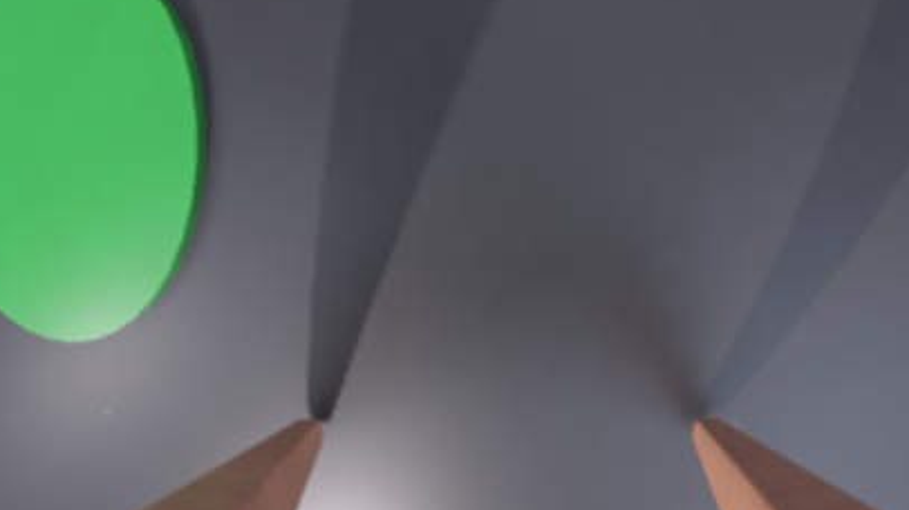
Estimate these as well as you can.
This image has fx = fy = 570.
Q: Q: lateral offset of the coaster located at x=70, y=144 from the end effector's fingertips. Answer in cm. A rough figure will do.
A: 10cm to the left or so.
